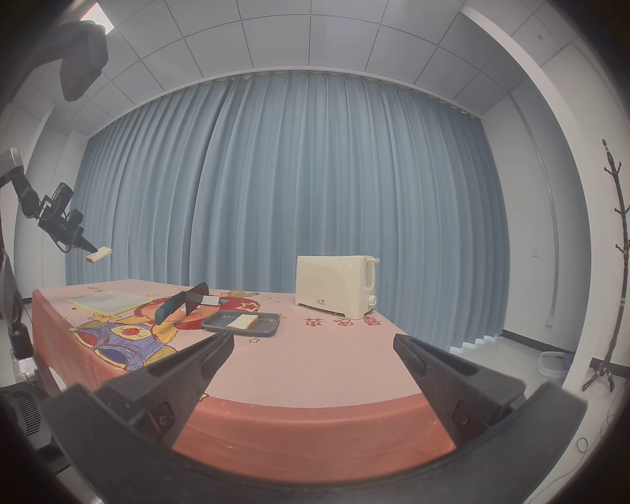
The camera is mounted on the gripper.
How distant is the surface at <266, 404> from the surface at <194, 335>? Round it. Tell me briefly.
Roughly 22 centimeters in a straight line.
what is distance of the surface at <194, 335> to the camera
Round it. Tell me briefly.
Depth: 27 centimeters.
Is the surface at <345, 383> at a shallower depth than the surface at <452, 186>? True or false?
True.
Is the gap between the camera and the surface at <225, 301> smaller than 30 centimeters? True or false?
False.
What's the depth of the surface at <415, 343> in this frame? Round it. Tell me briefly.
8 centimeters.
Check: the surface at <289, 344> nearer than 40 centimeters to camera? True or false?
True.
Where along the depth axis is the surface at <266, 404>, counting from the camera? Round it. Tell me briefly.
About 14 centimeters.
